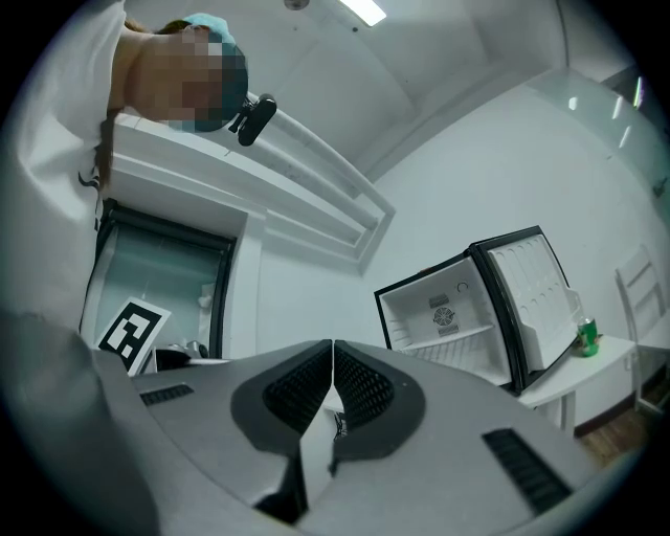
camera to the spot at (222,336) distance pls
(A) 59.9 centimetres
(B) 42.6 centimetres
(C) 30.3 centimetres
(A)

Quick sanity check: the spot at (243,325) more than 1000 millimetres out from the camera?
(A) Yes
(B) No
(B)

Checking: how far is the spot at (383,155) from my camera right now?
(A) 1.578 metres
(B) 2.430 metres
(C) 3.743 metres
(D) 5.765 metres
(A)

